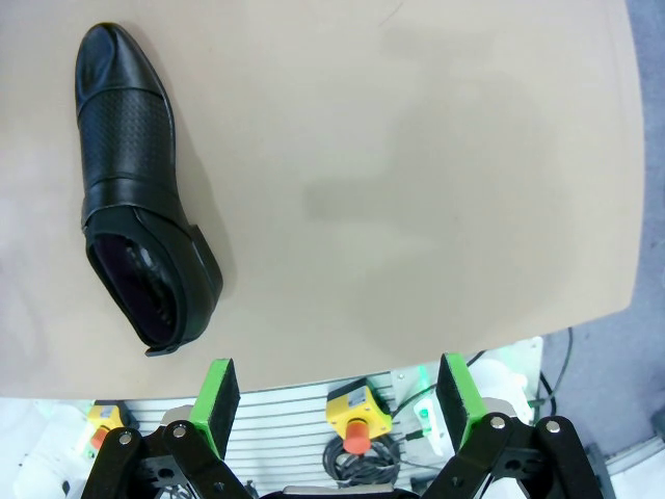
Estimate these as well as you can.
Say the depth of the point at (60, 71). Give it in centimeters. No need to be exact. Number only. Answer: 26
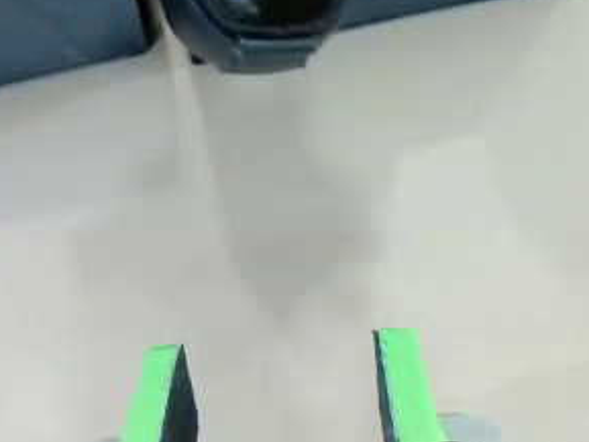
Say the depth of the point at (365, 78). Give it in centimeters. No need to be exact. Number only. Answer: 37
